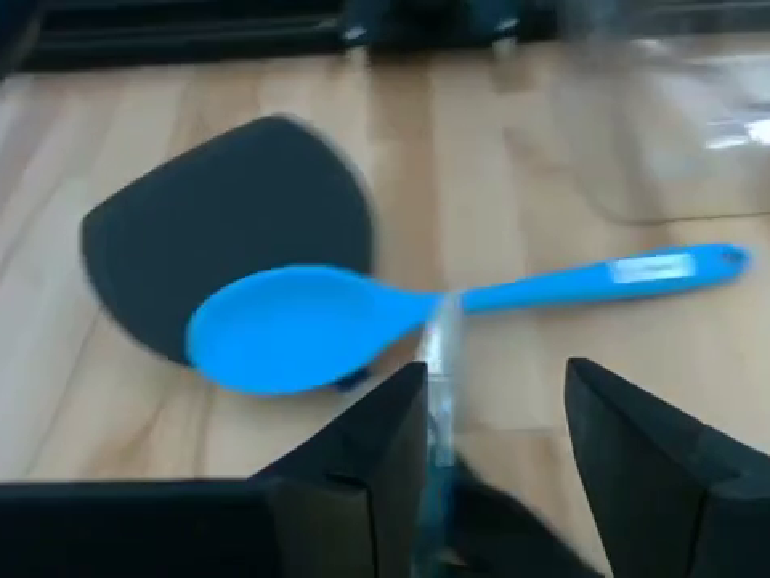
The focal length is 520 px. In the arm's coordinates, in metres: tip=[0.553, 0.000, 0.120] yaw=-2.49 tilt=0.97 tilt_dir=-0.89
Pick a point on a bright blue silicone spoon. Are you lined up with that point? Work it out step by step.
Bright blue silicone spoon: pixel (295, 326)
Going straight down, the gripper lands at: (494, 508)
Offset right in the image ≈ -0.086 m
Offset up in the image ≈ 0.077 m
Image right, in the arm's axes = (cos(yaw), sin(yaw)) = (cos(-2.49), sin(-2.49)) = (-0.795, -0.606)
Image up, in the arm's axes = (-sin(yaw), cos(yaw)) = (0.606, -0.795)
Move = offset right × image right + offset up × image up = -0.086 × (-0.795, -0.606) + 0.077 × (0.606, -0.795) = (0.115, -0.009) m
Target = tip + move = (0.553, 0.000) + (0.115, -0.009) = (0.668, -0.009) m
Distance to move = √(0.115² + (-0.009)²) = 0.115 m
Lined up (within 0.02 m)? 0.115 ≥ 0.02, so no
